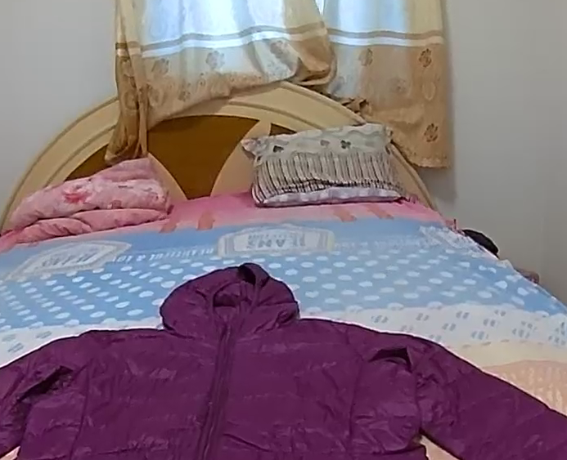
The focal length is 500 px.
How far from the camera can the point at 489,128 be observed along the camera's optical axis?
212.6 cm

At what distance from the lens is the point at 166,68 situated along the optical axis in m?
2.022

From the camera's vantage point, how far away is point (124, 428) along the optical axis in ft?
1.588

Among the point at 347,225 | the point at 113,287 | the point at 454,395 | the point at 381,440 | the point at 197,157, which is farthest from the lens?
the point at 197,157

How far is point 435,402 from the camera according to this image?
1.660 feet

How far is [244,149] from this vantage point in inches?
83.39

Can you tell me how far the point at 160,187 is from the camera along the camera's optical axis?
6.097 ft

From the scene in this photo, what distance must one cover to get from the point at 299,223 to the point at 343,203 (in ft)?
1.161

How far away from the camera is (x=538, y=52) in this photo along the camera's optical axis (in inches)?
79.92

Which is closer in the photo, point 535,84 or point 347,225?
point 347,225

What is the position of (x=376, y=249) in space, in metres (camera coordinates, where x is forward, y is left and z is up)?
(1.216, -0.227, -0.043)

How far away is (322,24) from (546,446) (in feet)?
6.233

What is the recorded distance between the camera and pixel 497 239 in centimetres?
223.2

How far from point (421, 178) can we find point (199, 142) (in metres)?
0.976

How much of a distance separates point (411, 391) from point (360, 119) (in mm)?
1735

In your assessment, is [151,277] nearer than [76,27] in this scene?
Yes

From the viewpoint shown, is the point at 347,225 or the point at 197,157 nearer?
the point at 347,225

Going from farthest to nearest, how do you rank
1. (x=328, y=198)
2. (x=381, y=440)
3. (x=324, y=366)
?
(x=328, y=198), (x=324, y=366), (x=381, y=440)

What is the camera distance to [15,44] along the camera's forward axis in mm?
2023

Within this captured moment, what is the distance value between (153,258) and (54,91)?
4.276 feet

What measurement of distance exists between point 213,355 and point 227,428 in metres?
0.193

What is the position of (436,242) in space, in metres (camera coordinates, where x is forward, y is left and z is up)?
(1.276, -0.399, -0.020)

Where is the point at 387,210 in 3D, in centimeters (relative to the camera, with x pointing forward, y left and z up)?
(168.8, -35.2, 7.5)
